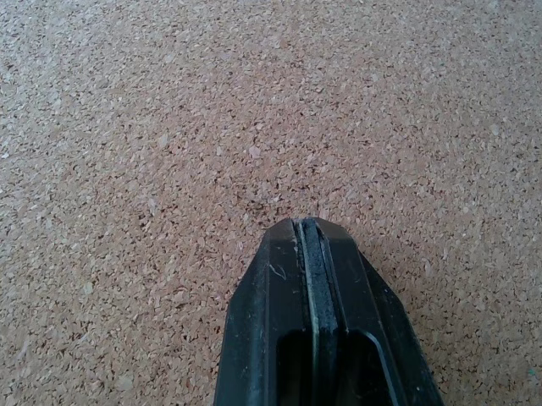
the spot at (x=288, y=300) z distance from camera: 6.4cm
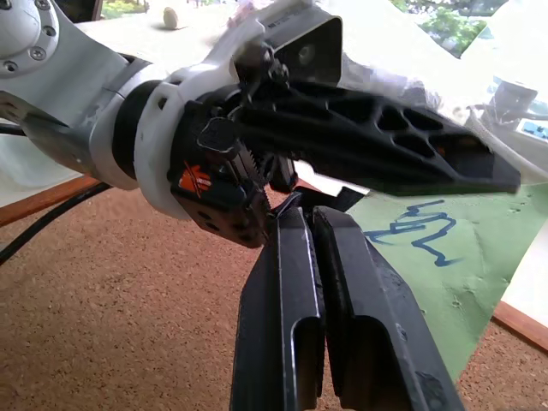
the spot at (x=22, y=209) z distance from camera: 25.2cm
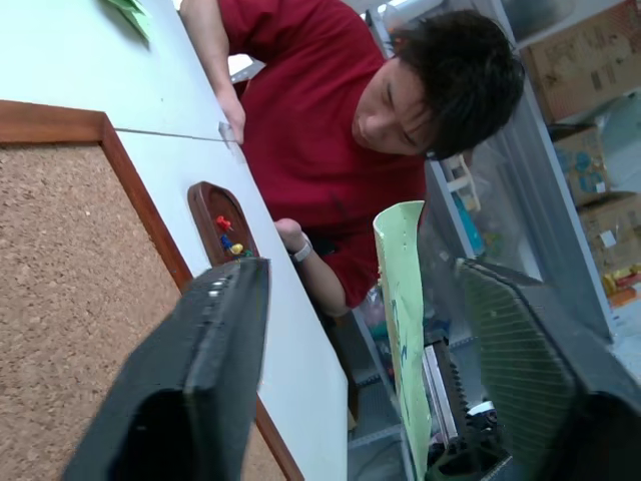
the spot at (x=109, y=363) z distance from camera: 16.4cm
